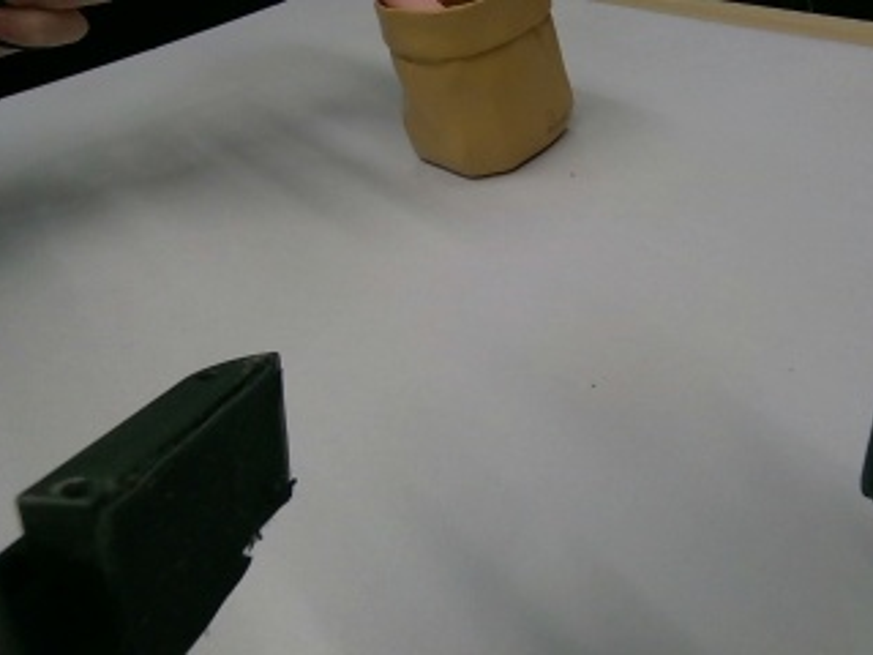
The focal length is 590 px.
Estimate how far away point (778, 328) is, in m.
0.196
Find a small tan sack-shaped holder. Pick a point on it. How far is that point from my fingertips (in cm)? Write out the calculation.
Where the fingertips would meet: pixel (561, 372), depth ~ 11.2 cm
Small tan sack-shaped holder: pixel (478, 61), depth ~ 24.6 cm
Forward = object depth - fingertip depth = 24.6 - 11.2 = 13.4 cm
Right of the fingertips ~ -2.3 cm
Down from the fingertips ~ -12.0 cm
Straight-line distance = sqrt(forward**2 + right**2 + down**2) = sqrt(13.4**2 + (-2.3)**2 + (-12.0)**2) = 18.1 cm
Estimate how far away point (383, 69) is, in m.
0.399
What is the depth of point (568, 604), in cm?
14.4
